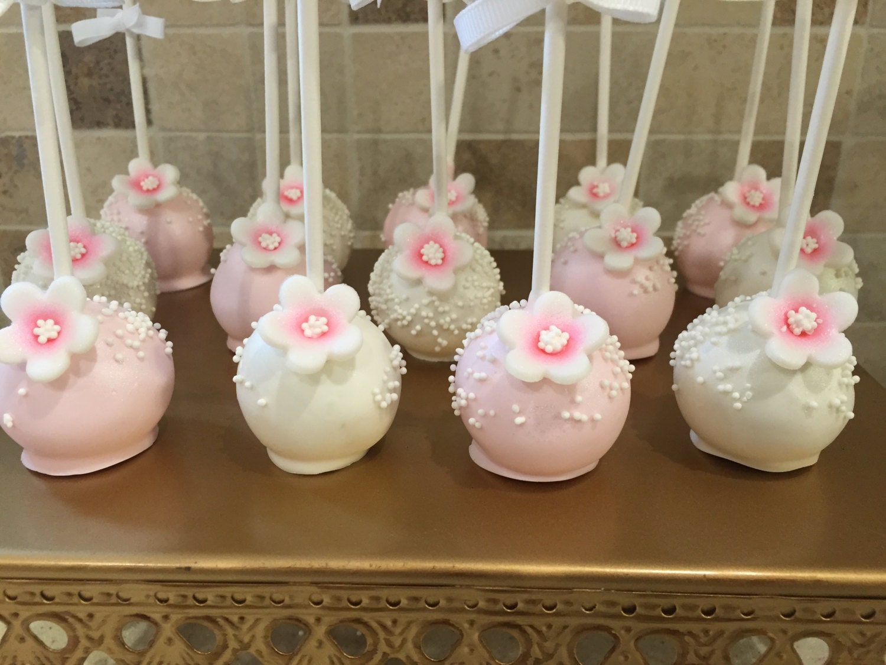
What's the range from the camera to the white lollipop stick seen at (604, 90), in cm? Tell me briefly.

Roughly 38.3 cm from the viewpoint.

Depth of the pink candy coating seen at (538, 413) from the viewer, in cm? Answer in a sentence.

Its depth is about 26.4 cm.

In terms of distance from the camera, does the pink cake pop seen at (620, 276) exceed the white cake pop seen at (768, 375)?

yes

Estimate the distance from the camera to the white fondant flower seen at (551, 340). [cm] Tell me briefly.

26.2 cm.

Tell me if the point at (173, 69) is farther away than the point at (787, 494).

yes

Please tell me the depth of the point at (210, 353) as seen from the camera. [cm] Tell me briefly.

34.2 cm from the camera.

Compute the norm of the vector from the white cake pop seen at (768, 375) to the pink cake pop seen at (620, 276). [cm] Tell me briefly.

Roughly 6.7 cm in a straight line.

